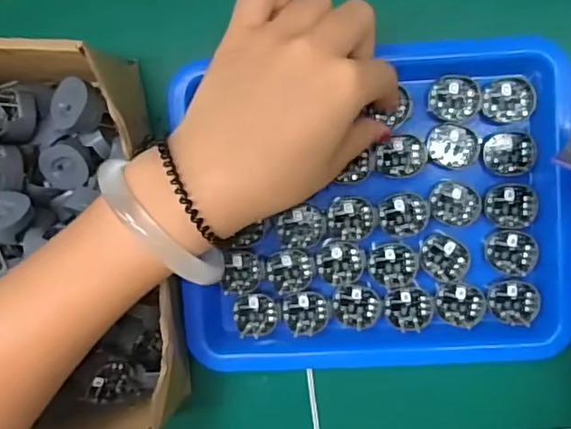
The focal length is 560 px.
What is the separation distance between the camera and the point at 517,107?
0.304m

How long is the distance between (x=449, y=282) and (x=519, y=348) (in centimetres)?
5.3

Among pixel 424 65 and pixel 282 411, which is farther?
pixel 282 411

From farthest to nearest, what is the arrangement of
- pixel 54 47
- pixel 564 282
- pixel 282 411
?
pixel 282 411 > pixel 564 282 > pixel 54 47

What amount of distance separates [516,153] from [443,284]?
0.277 feet

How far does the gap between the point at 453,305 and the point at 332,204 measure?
0.091m

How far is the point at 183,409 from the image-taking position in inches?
13.73

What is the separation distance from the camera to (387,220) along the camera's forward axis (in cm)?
31.7

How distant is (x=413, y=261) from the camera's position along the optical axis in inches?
12.43

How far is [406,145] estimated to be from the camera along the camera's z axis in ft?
1.024

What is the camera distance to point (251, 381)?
34.7 centimetres

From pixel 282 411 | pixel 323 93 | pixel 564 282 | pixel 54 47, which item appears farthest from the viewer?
pixel 282 411

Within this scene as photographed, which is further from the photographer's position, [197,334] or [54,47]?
[197,334]

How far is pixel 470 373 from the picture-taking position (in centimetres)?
33.7

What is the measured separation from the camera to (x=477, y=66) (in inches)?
12.26

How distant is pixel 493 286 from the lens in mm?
314

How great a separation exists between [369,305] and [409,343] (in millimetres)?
32

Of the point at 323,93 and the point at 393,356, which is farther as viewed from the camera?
the point at 393,356

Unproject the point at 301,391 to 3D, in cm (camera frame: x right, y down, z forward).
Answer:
(1.0, 10.9, 34.3)

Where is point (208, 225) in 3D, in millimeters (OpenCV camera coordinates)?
(-31, 5, 225)

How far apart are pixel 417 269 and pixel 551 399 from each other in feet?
0.362

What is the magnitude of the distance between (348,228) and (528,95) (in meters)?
0.124

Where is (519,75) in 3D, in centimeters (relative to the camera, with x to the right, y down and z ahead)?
(12.8, -7.6, 29.8)
